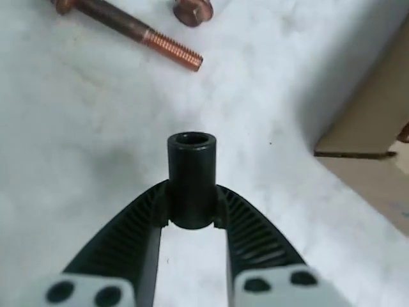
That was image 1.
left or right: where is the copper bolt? left
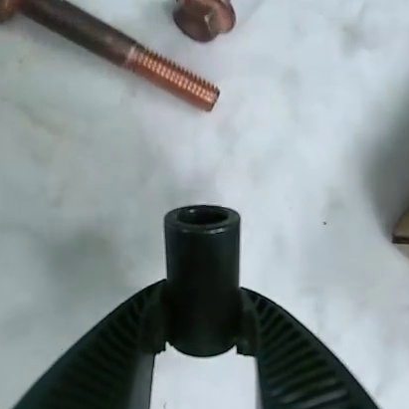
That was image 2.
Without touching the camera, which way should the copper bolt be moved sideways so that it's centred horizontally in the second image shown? right
